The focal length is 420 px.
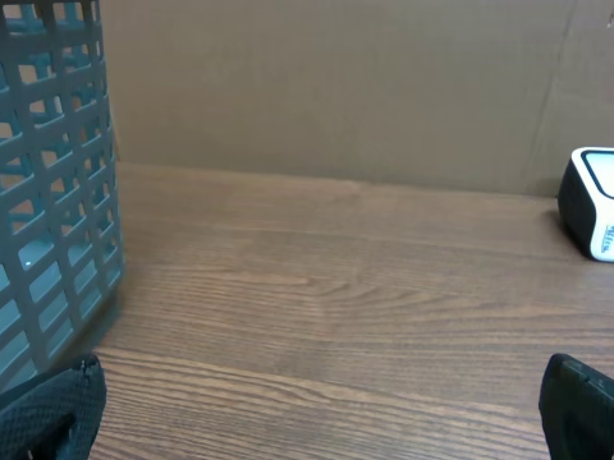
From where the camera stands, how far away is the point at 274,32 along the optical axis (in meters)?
0.563

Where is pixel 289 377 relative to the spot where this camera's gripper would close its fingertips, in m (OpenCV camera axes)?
(-0.014, 0.075, 0.211)

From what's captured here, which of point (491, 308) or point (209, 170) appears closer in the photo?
point (491, 308)

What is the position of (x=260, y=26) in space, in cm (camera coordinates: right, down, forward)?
(-6.3, -27.7, 56.4)

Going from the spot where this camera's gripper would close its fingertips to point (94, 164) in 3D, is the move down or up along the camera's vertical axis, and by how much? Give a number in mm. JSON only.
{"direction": "up", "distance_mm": 79}

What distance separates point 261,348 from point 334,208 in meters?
0.253

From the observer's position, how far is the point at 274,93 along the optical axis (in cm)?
60.5

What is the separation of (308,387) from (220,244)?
216mm

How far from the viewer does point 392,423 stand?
27.2cm

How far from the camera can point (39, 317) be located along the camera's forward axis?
0.256 metres

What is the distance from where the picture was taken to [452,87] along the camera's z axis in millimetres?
542

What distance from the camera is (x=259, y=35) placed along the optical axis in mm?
570

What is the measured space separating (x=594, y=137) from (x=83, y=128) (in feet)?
1.916

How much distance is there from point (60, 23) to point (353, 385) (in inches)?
11.49

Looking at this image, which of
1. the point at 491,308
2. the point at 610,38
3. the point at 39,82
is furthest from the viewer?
the point at 610,38

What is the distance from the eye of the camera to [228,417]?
0.277 metres

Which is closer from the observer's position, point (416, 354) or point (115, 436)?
point (115, 436)

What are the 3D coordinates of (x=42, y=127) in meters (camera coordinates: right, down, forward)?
(-0.142, -0.056, 0.226)

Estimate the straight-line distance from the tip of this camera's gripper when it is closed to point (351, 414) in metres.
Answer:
0.206

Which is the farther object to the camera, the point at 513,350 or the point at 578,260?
the point at 578,260

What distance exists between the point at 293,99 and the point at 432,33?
20.5 centimetres

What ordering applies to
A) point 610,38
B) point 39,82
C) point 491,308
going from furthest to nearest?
point 610,38 > point 491,308 > point 39,82

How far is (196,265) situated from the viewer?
0.432 m

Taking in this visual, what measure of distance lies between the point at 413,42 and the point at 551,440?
0.534 meters

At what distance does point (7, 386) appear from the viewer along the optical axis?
22.5cm

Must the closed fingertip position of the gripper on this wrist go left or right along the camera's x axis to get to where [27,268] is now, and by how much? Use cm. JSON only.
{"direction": "left", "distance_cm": 15.3}

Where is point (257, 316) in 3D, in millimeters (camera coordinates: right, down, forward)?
(-43, 75, 363)
